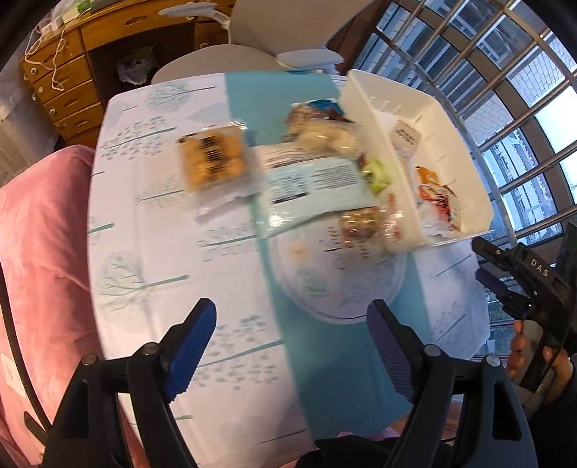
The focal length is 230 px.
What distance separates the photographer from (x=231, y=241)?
0.272 m

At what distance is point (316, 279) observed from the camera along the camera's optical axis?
282 mm

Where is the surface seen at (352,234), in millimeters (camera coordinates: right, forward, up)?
(83, 298, 0)

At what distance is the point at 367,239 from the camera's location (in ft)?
1.043

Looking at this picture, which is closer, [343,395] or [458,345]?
[343,395]

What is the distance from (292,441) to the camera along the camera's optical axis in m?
0.207

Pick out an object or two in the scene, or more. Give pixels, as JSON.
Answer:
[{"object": "barred windows", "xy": [518, 110]}]

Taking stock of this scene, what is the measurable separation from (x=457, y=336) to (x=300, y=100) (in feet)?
1.702

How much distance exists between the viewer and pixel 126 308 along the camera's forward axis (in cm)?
21.5

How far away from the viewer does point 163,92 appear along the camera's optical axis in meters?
0.319

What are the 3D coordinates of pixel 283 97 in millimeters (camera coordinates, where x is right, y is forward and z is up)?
(-9, 371, 246)

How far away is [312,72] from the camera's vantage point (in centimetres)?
42.2

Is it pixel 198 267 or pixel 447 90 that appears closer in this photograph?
pixel 198 267

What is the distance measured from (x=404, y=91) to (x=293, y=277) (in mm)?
424

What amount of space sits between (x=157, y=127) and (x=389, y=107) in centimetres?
44.7

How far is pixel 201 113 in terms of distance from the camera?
32.1 cm

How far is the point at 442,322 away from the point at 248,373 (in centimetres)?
31.5

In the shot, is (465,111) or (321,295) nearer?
(321,295)
